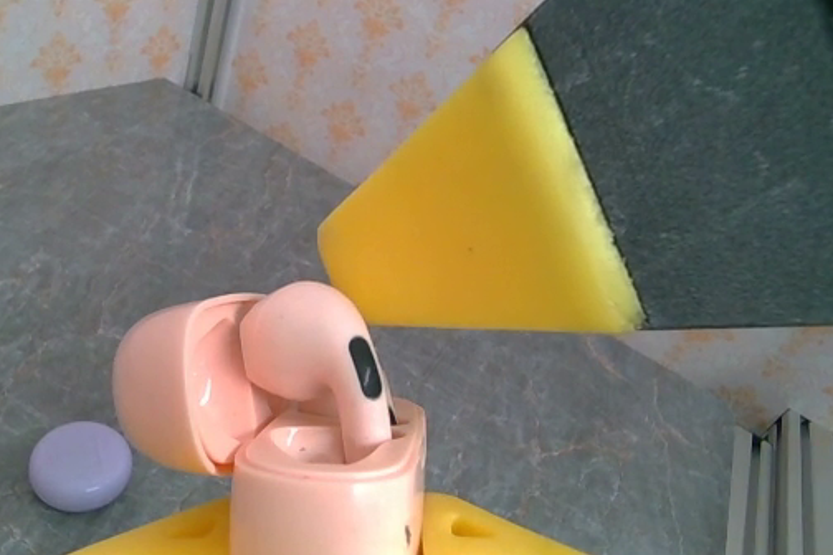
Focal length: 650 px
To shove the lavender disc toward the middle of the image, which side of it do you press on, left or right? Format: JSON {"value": "left"}
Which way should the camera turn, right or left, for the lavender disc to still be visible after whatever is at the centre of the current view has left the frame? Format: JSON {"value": "left"}
